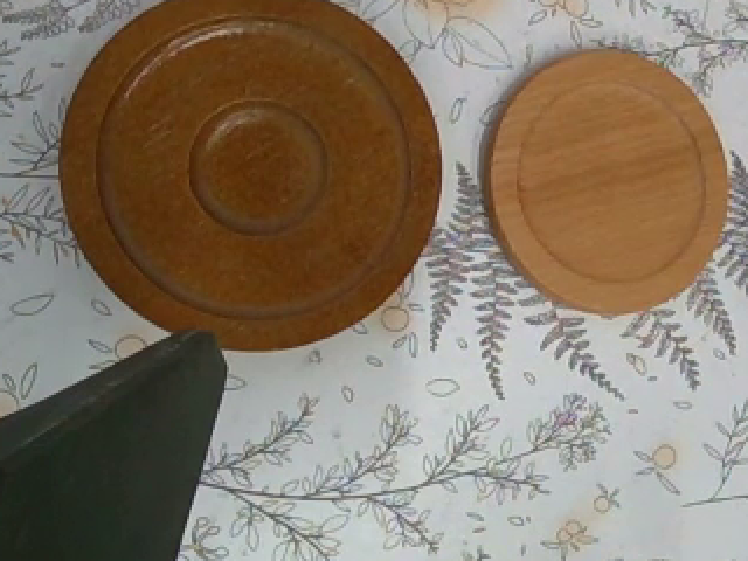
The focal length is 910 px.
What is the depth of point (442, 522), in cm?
28.7
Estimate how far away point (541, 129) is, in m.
0.301
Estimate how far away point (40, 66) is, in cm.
26.0
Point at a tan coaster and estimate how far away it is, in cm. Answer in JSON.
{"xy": [608, 162], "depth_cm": 30.8}
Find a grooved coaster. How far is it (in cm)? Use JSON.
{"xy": [251, 157], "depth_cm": 27.0}
